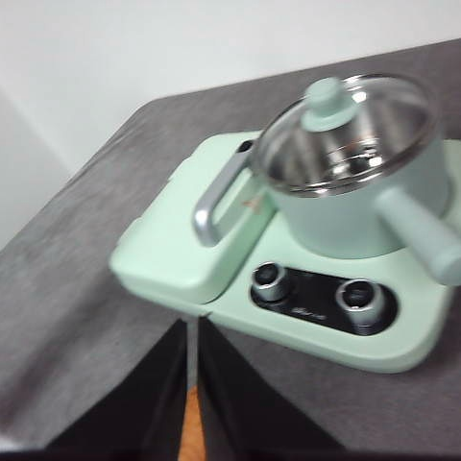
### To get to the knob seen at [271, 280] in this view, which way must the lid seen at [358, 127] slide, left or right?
left

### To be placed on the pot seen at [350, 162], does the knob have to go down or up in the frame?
up

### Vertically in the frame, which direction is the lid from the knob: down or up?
up

